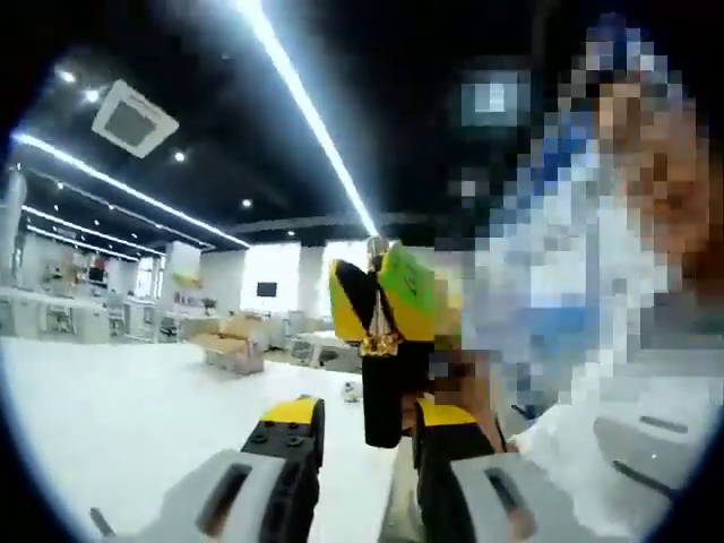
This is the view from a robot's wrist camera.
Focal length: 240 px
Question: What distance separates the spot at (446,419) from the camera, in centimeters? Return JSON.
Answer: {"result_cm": 9.1}

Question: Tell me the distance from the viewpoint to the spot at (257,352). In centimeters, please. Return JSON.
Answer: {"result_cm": 80.8}

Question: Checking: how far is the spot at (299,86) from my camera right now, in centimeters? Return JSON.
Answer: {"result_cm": 128.5}

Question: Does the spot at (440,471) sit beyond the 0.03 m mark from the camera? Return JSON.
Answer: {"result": true}

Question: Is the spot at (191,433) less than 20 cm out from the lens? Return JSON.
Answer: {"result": false}

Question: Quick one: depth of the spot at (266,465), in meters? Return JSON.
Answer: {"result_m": 0.061}

